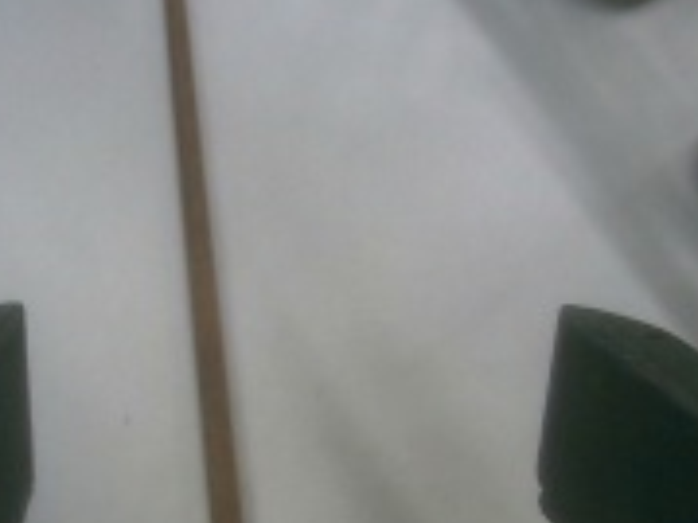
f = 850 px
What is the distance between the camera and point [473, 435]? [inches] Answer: 6.8 inches.
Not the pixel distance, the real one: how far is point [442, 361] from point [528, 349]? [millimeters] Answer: 17 millimeters.
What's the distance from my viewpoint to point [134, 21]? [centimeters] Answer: 20.0 centimeters.
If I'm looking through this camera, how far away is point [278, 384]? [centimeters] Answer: 17.4 centimeters.
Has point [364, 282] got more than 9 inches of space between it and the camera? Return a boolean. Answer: False
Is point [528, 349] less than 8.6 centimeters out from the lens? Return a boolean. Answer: False
